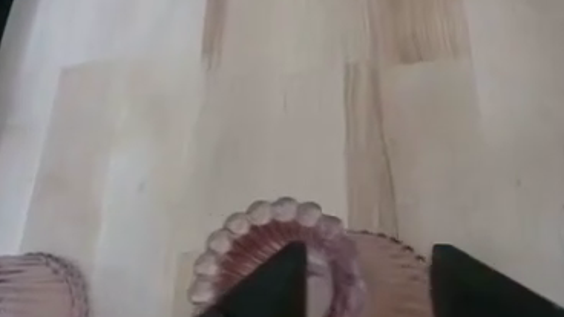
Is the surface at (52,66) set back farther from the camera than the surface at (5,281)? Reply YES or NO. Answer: YES
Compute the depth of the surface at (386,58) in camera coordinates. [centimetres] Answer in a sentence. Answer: The surface at (386,58) sits about 20.9 centimetres away.
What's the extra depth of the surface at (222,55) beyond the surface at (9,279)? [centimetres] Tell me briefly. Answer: By about 3.7 centimetres.
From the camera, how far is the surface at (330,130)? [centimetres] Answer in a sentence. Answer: Its depth is about 20.5 centimetres.
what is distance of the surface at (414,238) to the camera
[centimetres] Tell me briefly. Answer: 17.7 centimetres or so.
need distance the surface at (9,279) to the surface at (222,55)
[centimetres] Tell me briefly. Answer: 13.0 centimetres
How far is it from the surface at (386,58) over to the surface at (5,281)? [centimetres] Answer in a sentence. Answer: It comes to 17.7 centimetres.
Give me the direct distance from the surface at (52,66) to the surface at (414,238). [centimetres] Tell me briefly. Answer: Roughly 20.9 centimetres in a straight line.
